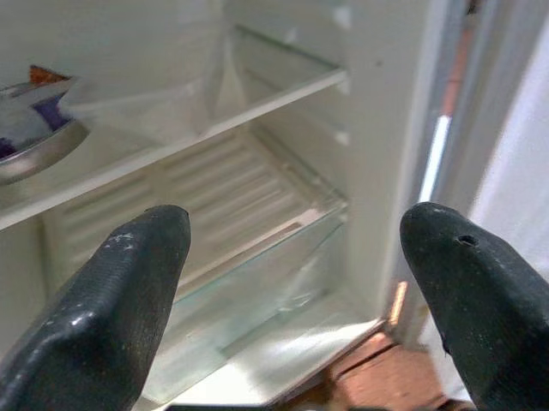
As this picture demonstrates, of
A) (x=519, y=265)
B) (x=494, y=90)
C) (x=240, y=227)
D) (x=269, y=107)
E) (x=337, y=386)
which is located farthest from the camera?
(x=337, y=386)

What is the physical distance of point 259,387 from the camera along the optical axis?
0.524 m

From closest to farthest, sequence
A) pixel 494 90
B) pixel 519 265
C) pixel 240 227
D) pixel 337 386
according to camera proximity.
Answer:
1. pixel 519 265
2. pixel 494 90
3. pixel 240 227
4. pixel 337 386

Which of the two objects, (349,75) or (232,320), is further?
(232,320)

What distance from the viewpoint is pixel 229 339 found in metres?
0.525

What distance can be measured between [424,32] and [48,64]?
39.6cm

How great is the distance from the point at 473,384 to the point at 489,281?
2.4 centimetres

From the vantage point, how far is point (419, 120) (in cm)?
30.0

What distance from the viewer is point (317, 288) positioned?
600mm

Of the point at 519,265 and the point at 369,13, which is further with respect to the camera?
the point at 369,13

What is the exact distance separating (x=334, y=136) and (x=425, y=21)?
0.568ft

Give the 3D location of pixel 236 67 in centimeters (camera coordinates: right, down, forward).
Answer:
(-6.2, -21.4, 53.7)

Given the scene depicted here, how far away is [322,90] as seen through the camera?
0.386 metres

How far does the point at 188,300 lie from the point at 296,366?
0.769 feet

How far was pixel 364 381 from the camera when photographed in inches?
22.37

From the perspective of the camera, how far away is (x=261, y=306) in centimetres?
52.2

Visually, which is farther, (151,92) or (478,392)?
(151,92)

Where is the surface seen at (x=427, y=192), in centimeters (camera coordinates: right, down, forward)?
(14.6, -1.3, 33.5)

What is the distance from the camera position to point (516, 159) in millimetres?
244

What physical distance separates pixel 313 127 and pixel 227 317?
0.282 m

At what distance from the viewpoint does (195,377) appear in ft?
1.721

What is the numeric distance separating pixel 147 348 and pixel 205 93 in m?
0.251

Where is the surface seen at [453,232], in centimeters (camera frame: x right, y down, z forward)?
(4.0, 0.6, 7.8)
